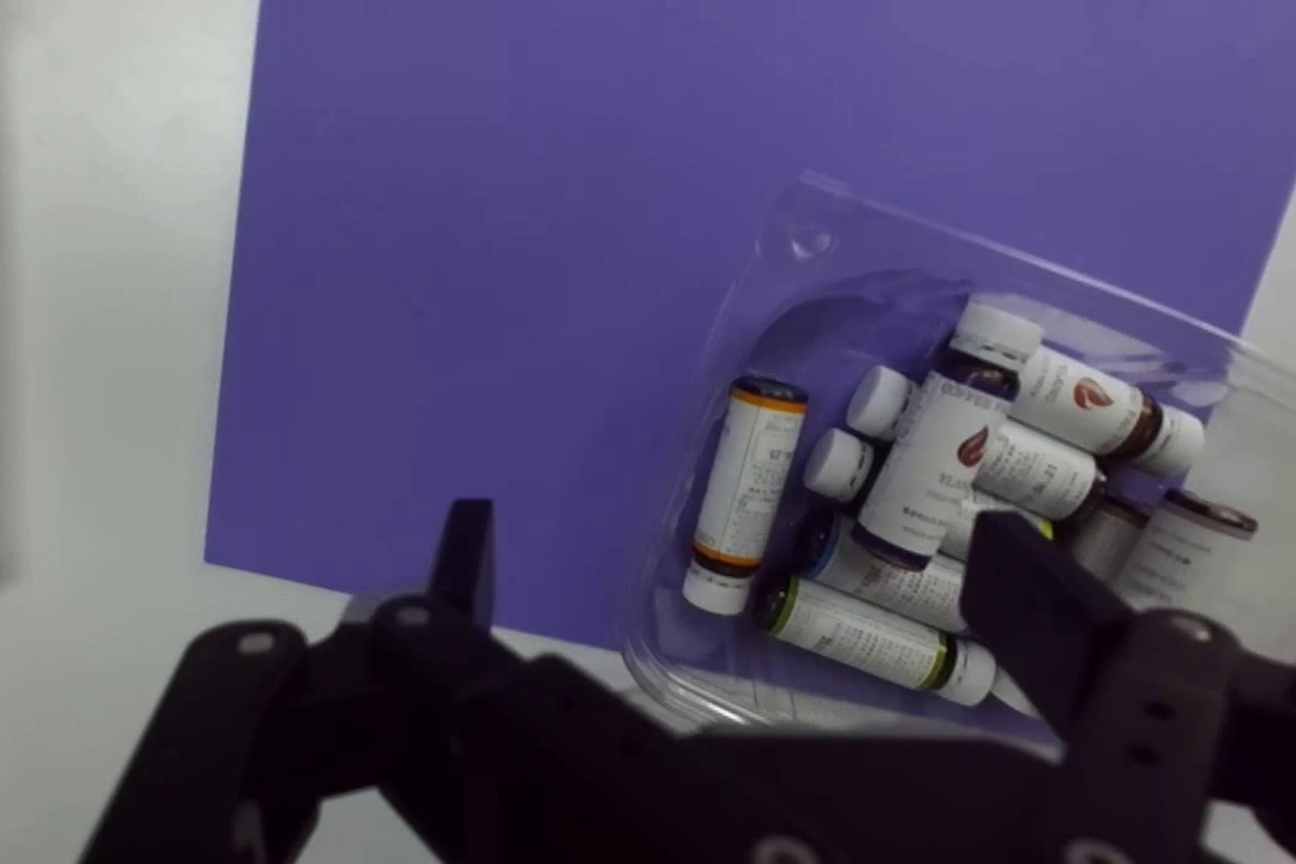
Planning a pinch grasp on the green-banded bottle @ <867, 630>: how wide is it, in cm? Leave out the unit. 2.1
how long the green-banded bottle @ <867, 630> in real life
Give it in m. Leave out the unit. 0.078
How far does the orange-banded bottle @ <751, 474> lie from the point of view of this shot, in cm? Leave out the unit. 27.8
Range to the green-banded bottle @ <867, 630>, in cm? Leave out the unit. 28.8
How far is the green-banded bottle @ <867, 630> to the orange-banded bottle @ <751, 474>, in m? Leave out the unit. 0.066
